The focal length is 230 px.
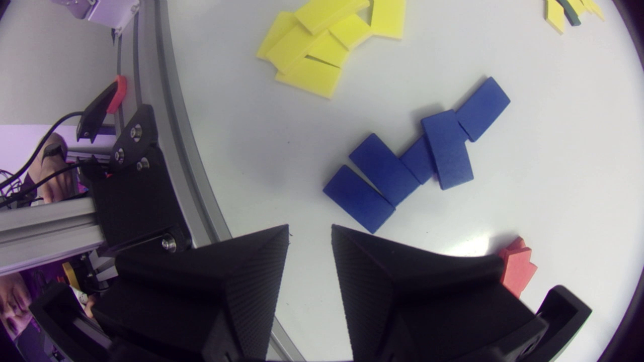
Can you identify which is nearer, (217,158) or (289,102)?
(289,102)

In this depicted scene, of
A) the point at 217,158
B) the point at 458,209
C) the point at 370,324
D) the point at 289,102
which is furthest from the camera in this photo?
the point at 217,158

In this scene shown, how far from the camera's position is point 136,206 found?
4.52 inches

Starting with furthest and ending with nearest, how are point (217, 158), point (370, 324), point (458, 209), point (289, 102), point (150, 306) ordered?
point (217, 158) > point (289, 102) > point (458, 209) > point (370, 324) > point (150, 306)

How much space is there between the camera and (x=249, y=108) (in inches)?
6.33

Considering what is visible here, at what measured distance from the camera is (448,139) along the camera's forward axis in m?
0.112

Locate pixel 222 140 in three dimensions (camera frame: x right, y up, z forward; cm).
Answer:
(-7.1, 2.3, 17.0)

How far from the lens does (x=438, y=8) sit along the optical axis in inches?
4.47

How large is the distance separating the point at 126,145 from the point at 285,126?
0.463 feet

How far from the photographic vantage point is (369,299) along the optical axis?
6.7cm

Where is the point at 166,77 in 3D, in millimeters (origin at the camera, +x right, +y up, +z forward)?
(-137, 87, 171)

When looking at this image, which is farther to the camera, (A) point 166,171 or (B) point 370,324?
(A) point 166,171

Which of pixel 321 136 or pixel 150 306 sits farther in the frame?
pixel 321 136

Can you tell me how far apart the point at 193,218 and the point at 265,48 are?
0.436ft

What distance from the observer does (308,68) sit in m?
0.139

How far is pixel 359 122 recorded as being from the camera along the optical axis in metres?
0.138

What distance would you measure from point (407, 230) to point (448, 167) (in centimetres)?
4.7

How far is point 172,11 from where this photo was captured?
190mm

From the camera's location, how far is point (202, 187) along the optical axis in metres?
0.167

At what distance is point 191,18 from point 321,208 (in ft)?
0.758

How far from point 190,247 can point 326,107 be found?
5.22 inches

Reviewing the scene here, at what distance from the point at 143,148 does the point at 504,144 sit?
0.833 ft

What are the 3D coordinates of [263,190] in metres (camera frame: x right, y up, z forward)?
(-0.035, -0.015, 0.162)
